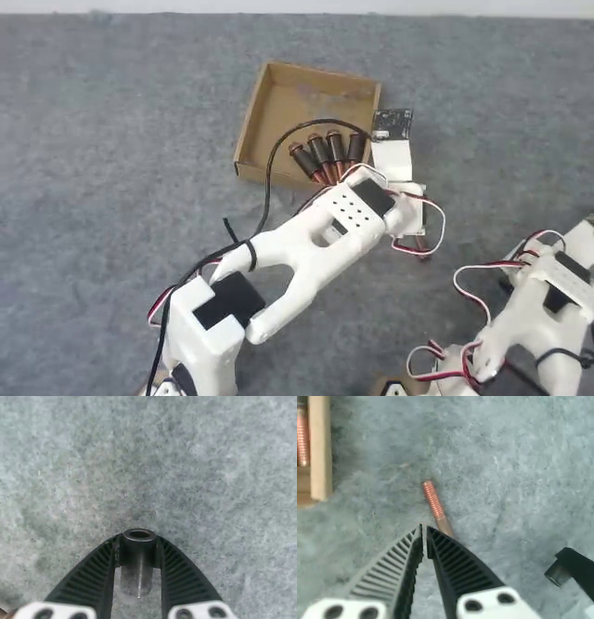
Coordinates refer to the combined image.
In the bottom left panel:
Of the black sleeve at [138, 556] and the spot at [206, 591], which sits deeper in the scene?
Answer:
the black sleeve at [138, 556]
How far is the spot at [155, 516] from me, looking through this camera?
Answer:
13cm
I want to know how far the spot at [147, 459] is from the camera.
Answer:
13cm
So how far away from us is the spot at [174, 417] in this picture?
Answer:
12cm
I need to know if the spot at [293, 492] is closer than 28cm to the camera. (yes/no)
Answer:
yes
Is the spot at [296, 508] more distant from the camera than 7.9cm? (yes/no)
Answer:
yes
